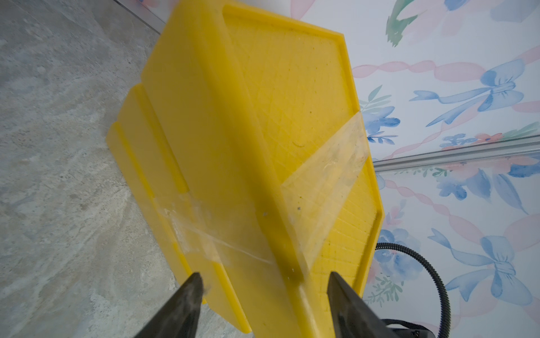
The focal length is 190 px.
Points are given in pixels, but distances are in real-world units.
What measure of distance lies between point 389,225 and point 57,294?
2.604 ft

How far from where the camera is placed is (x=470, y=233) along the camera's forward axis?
1.710 ft

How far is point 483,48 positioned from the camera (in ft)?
1.007

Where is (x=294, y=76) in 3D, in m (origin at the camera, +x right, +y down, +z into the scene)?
(0.018, -0.059, 0.125)

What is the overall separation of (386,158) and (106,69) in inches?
30.66

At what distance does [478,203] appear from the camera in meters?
0.526

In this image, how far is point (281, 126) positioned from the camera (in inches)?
4.24

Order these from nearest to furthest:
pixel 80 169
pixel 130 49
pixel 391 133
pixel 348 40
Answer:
pixel 80 169 → pixel 130 49 → pixel 348 40 → pixel 391 133

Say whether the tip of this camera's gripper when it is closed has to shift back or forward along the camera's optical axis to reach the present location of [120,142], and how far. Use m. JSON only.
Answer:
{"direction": "forward", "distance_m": 0.089}

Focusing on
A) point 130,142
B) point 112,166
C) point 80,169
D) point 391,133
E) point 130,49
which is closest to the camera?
point 130,142

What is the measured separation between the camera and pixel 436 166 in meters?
0.610

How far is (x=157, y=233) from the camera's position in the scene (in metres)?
0.222

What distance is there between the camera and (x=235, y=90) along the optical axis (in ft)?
0.260

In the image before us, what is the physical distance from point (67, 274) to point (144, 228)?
0.074 meters

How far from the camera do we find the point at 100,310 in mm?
203

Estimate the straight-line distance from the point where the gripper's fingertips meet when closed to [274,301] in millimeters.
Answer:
25

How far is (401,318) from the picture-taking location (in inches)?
22.46

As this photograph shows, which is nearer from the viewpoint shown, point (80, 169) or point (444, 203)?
point (80, 169)

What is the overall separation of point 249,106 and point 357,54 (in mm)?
352

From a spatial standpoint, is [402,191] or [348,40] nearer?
[348,40]

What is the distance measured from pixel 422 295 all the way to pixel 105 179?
0.801 meters

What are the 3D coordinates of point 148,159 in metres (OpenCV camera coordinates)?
(-0.101, -0.010, 0.161)

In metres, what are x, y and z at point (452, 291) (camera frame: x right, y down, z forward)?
(0.511, 0.306, 0.514)

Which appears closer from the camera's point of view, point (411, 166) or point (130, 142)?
point (130, 142)

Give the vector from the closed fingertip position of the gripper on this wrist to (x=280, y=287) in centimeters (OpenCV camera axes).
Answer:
(0.7, 0.7, 0.5)

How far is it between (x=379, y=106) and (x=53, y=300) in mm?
607

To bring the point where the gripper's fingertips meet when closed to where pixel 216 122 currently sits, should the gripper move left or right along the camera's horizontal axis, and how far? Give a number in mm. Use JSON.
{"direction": "left", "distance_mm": 22}
